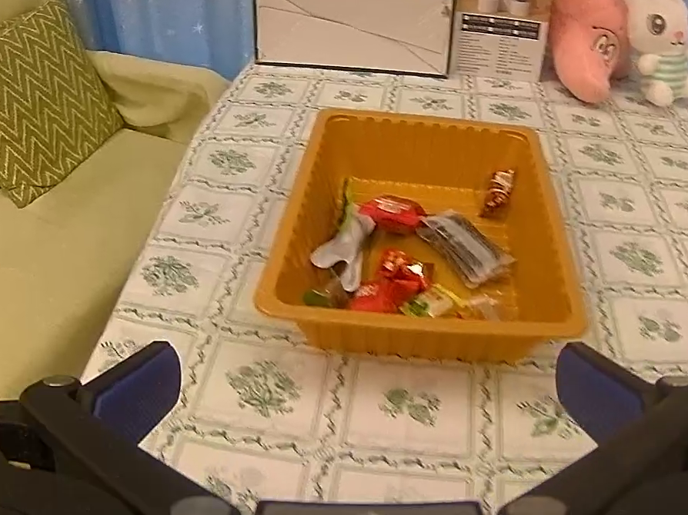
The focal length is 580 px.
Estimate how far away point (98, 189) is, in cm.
110.3
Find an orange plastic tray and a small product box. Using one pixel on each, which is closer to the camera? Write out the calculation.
Orange plastic tray: pixel (432, 161), depth ≈ 55.9 cm
Small product box: pixel (326, 11), depth ≈ 73.9 cm
Comparison: 55.9 < 73.9
Closer: orange plastic tray
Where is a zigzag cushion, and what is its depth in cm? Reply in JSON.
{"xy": [35, 104], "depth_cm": 107.2}
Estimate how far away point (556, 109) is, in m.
0.72
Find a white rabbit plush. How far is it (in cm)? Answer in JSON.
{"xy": [659, 28], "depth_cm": 69.4}
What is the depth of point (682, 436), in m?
0.07
